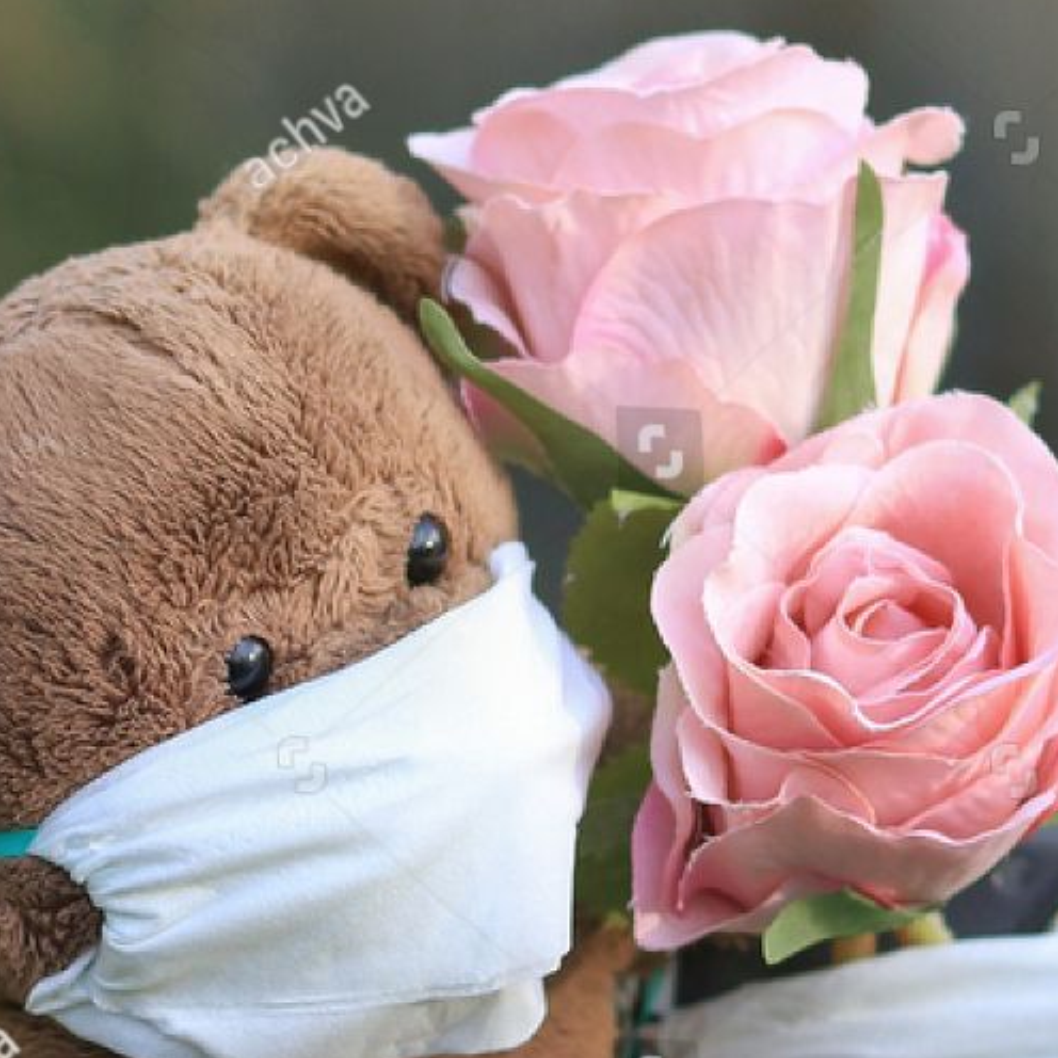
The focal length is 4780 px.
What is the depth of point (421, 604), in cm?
50.7
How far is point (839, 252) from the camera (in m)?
0.520
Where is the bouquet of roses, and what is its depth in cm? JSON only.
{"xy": [779, 513], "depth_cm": 50.4}
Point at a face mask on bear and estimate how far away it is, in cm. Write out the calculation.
Pixel: (335, 860)
Edge pixels: (43, 1018), (602, 711)
Span in the image = sqrt((602 - 43)**2 + (1018 - 711)**2) = 638 px
True span ~ 6.6 cm
Depth = focal length * true span / span in the image = 4780 * 6.6 / 638 = 49.4 cm
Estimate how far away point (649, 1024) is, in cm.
55.8
